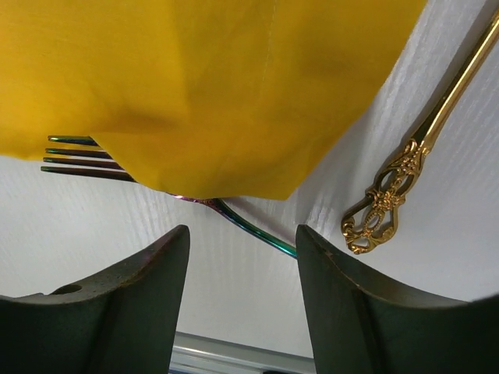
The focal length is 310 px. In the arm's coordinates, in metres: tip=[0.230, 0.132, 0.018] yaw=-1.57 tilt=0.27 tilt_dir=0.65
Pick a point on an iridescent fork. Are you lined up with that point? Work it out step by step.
Iridescent fork: at (90, 161)
Going straight down, the gripper lands at: (243, 224)
Error right in the picture ≈ -0.073 m
Error up in the picture ≈ 0.029 m
Picture right, in the arm's axes = (cos(yaw), sin(yaw)) = (cos(-1.57), sin(-1.57)) = (0.001, -1.000)
Picture up, in the arm's axes = (-sin(yaw), cos(yaw)) = (1.000, 0.001)
Move = error right · picture right + error up · picture up = -0.073 · (0.001, -1.000) + 0.029 · (1.000, 0.001) = (0.029, 0.073) m
New position = tip + move = (0.230, 0.132) + (0.029, 0.073) = (0.259, 0.205) m
Distance to move = √(0.029² + 0.073²) = 0.079 m
Lined up (within 0.02 m)? 0.079 ≥ 0.02, so no
